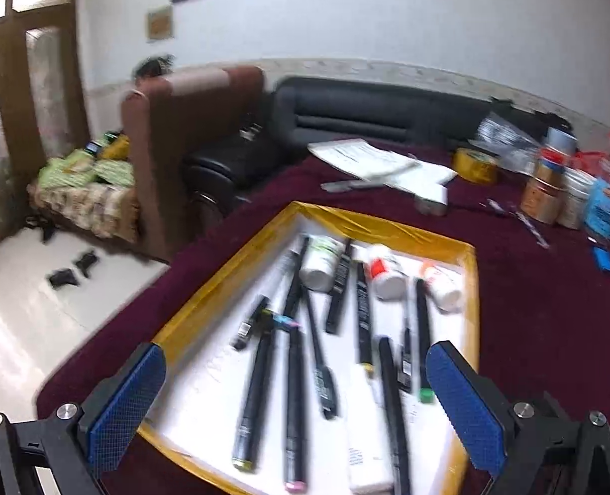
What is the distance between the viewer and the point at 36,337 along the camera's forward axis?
3.498 feet

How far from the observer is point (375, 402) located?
19.8 cm

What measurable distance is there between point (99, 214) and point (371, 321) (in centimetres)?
167.6

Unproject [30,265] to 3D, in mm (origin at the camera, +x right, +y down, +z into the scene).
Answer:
(-1883, 108, 1501)

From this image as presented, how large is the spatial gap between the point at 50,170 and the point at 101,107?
3.678 ft

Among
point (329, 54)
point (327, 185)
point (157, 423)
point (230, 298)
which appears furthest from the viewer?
point (329, 54)

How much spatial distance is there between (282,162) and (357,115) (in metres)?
0.47

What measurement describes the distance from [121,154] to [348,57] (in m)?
1.43

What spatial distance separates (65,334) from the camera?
111.6 centimetres

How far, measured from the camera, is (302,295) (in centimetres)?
30.6

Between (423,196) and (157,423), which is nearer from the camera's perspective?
(157,423)

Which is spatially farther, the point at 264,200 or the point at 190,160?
the point at 190,160

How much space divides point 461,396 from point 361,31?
74.71 inches

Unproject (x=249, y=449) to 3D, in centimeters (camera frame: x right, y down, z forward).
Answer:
(-3.6, 13.5, 17.3)

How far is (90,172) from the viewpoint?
1490 mm

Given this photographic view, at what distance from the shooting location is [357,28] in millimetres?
1442

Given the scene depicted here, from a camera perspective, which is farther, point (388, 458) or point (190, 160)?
point (190, 160)

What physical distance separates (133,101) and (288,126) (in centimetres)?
83.9

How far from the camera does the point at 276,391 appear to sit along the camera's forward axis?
0.22m

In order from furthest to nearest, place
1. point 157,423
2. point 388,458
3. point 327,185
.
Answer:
point 327,185
point 157,423
point 388,458

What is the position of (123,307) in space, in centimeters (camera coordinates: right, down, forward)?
(-19.1, 6.2, 28.2)

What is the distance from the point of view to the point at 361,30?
1.44 metres

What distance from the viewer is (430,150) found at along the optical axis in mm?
748
